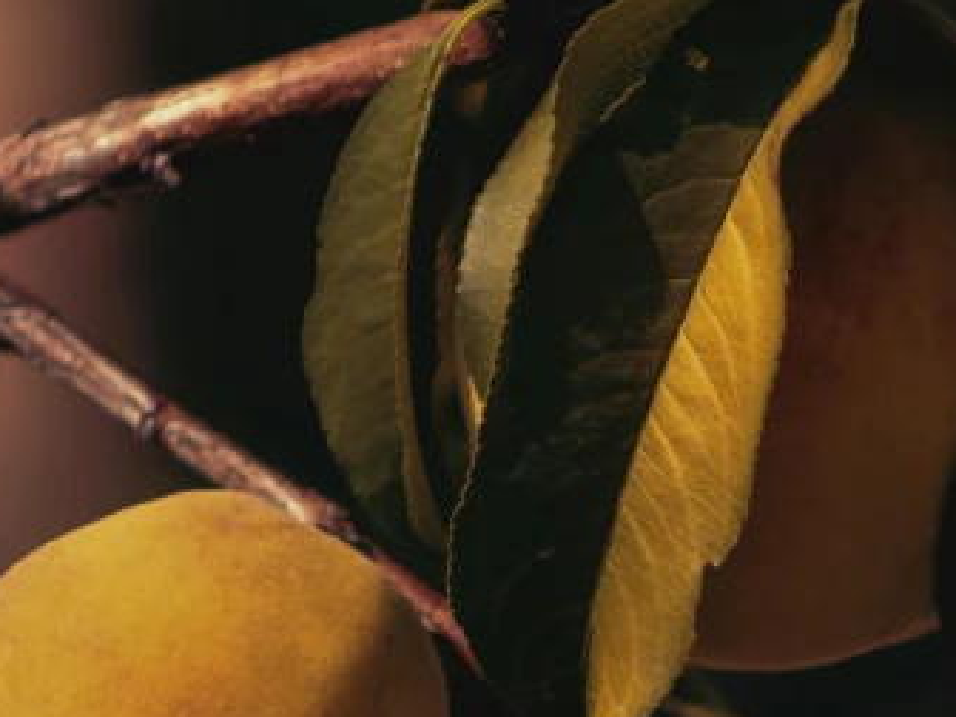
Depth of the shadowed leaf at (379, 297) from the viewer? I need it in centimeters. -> 39.7 cm
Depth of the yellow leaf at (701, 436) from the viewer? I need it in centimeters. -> 36.0 cm
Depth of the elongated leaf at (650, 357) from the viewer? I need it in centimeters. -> 36.2 cm
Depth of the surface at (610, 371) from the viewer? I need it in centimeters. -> 36.1 cm
